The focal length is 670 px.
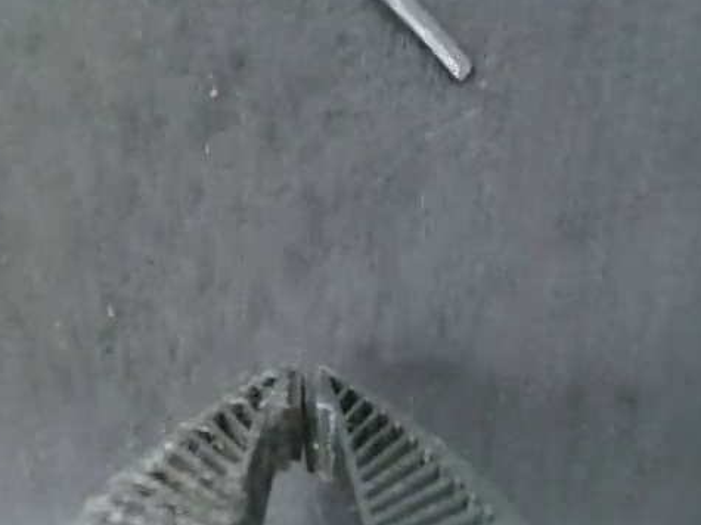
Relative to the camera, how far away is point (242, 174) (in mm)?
143

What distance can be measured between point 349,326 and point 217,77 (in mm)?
61

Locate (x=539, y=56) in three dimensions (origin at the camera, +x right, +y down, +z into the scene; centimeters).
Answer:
(3.9, -4.3, 14.2)

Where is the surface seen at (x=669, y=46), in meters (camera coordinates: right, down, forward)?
(0.066, -0.044, 0.140)

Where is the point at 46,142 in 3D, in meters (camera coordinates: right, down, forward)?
(-0.066, -0.026, 0.147)

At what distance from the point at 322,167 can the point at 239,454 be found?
0.217 feet

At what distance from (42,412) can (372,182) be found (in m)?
0.084

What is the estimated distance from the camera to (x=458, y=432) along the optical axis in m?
0.133

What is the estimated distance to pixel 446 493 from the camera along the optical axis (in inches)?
3.60

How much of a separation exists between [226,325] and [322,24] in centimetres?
6.8

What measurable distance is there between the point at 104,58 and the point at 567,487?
132 millimetres

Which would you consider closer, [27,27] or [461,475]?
[461,475]

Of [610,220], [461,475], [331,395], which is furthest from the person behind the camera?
[610,220]

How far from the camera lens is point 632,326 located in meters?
0.133

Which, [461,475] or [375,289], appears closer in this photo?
[461,475]

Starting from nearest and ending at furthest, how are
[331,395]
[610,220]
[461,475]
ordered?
[461,475]
[331,395]
[610,220]

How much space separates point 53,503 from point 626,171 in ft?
0.442

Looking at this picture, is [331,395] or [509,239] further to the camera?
[509,239]

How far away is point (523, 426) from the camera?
0.432ft

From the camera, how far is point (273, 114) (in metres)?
0.144

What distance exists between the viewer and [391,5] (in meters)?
0.146

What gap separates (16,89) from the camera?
149mm

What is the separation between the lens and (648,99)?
0.457ft
